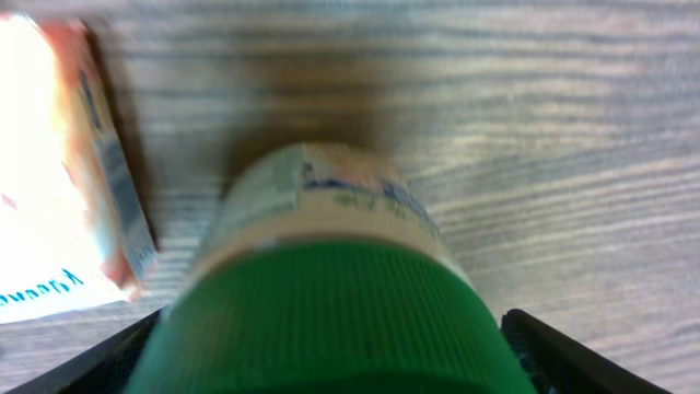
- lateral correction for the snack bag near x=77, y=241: left
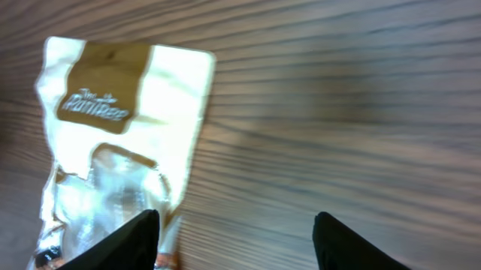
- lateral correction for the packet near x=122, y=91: left
